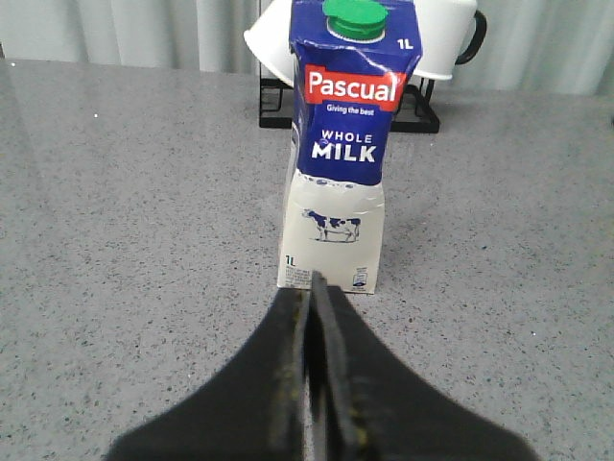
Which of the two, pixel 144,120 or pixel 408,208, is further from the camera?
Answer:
pixel 144,120
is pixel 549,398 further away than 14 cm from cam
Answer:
yes
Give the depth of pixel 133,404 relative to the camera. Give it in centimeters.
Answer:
27.5 cm
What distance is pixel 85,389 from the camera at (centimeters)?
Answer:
28.2 cm
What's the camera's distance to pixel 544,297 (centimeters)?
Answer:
36.8 cm
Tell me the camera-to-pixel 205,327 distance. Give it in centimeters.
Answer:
32.4 cm
